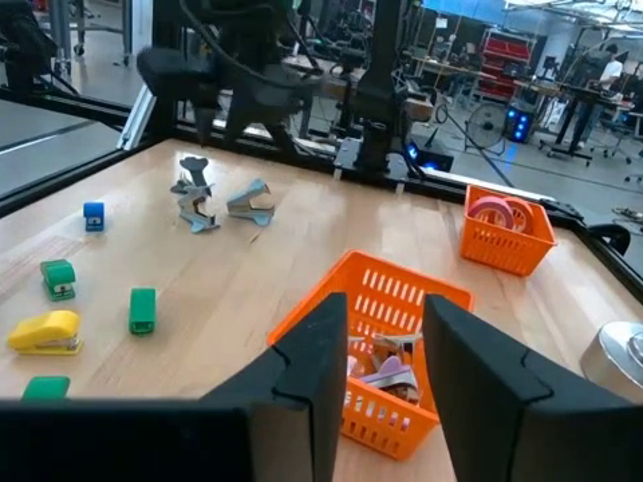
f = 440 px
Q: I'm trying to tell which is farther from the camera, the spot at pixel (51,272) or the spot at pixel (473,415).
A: the spot at pixel (51,272)
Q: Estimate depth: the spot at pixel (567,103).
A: 375.2 centimeters
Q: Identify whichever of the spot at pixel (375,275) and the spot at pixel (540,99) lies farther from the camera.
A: the spot at pixel (540,99)
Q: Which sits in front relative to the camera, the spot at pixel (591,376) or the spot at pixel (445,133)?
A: the spot at pixel (591,376)
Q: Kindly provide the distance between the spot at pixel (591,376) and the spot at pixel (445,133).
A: 343.0 centimeters
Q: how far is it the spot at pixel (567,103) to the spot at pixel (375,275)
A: 421.1 centimeters
